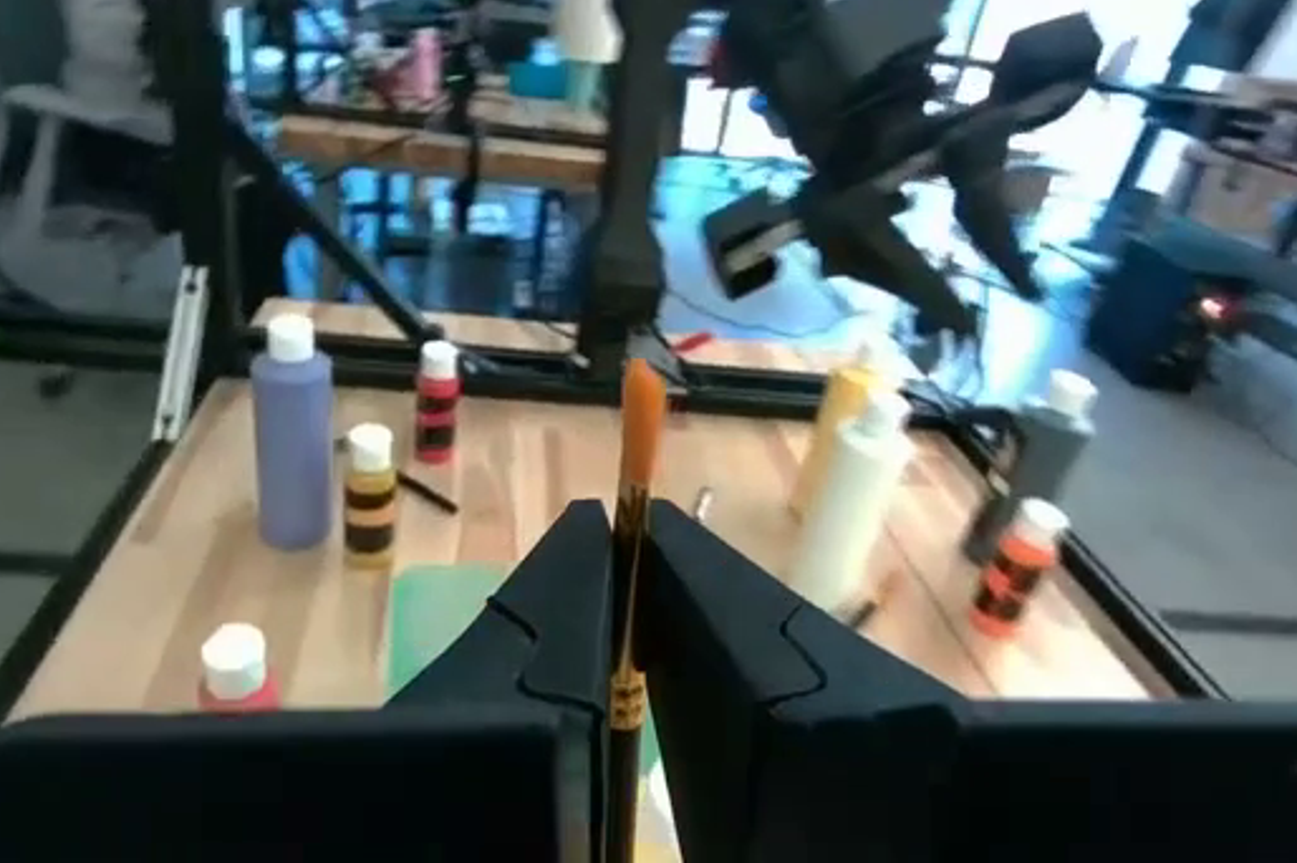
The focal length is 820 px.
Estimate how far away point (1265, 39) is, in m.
3.461
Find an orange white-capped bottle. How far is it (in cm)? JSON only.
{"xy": [1028, 546], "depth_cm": 55.2}
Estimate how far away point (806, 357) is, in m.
0.948
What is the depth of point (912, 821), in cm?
4.2
